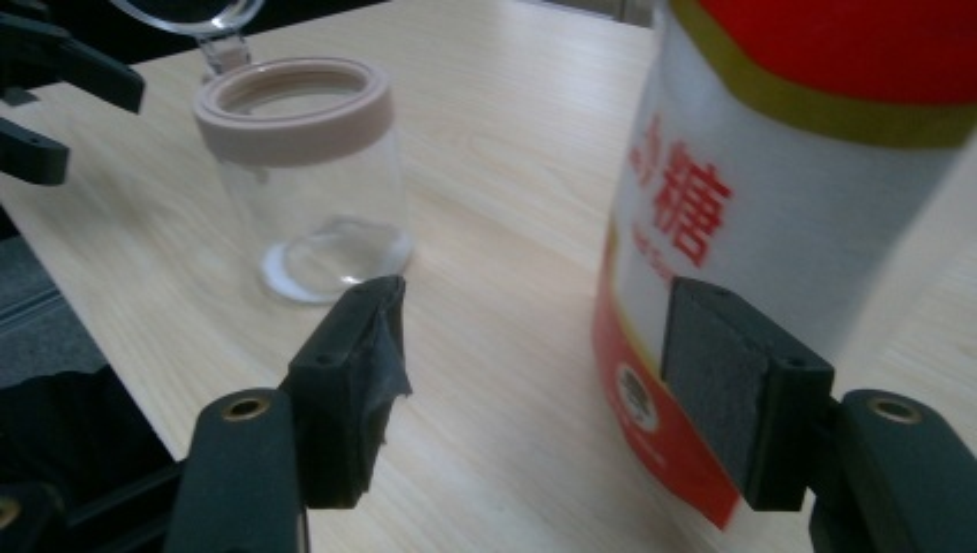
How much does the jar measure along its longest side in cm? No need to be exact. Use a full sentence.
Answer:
The actual length of the jar is close to 12cm.
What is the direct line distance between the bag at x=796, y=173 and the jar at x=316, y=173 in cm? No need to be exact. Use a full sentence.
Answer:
The bag and the jar sit about 17cm from each other.
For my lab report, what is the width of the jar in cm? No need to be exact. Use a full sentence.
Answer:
Measured across, the jar comes to 7cm.
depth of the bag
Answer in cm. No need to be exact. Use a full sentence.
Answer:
Looking through the camera, the bag is about 9cm away.
